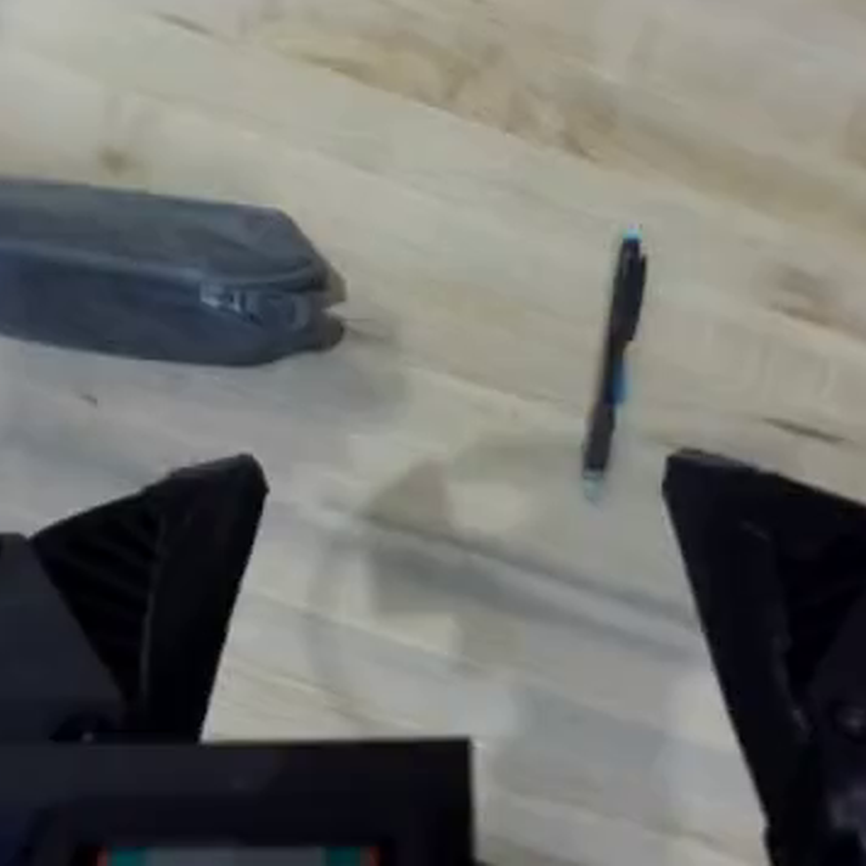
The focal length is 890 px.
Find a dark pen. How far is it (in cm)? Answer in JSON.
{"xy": [616, 358], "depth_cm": 48.5}
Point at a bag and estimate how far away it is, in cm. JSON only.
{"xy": [71, 263], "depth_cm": 38.4}
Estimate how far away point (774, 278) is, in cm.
49.3
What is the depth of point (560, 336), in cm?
48.7
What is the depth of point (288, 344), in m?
0.432
